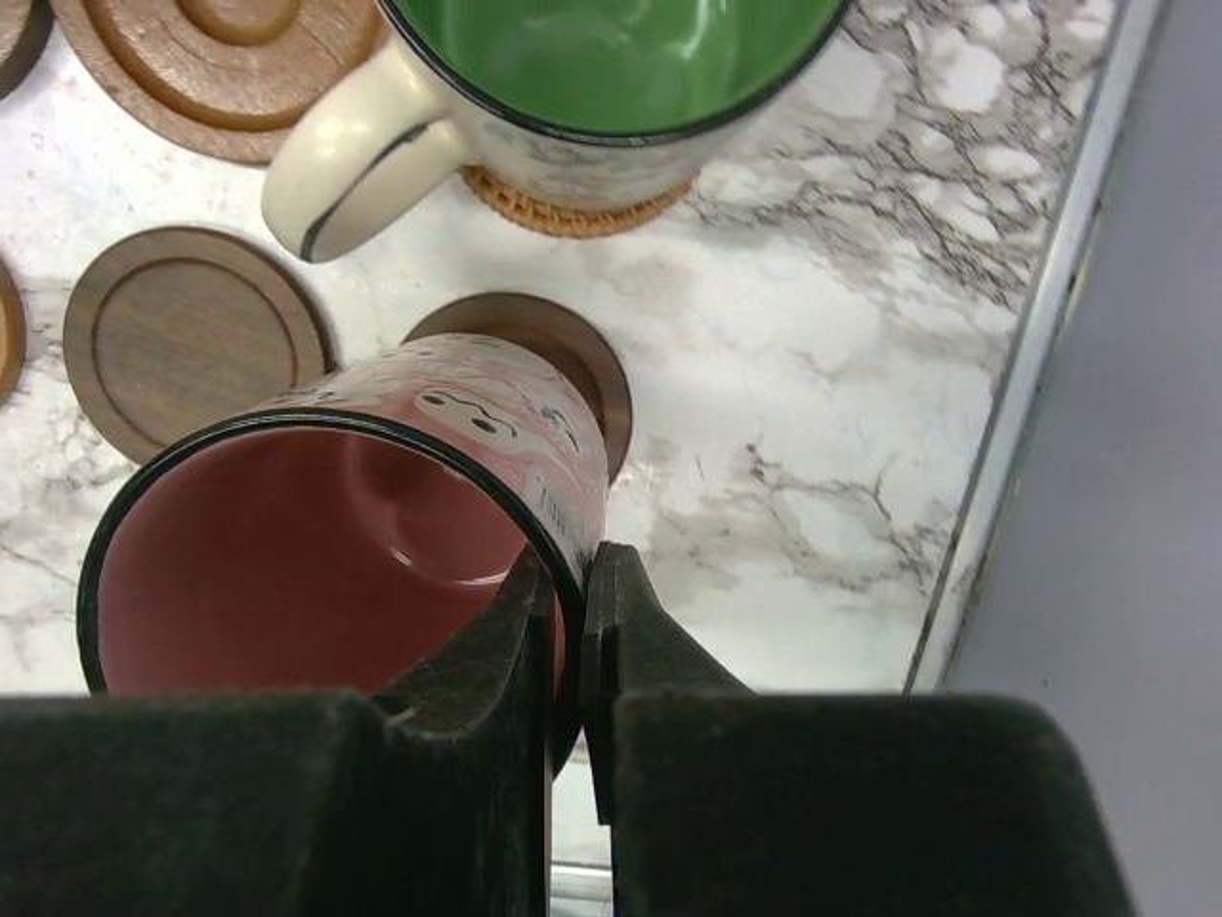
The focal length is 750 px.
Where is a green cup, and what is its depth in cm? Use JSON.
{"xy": [592, 104], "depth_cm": 24.2}
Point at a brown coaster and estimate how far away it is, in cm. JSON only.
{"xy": [188, 325], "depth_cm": 25.5}
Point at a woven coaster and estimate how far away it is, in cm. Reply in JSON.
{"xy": [545, 218], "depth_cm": 25.2}
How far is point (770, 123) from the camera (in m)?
0.252
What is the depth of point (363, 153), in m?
0.152
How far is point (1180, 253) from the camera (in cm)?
27.0
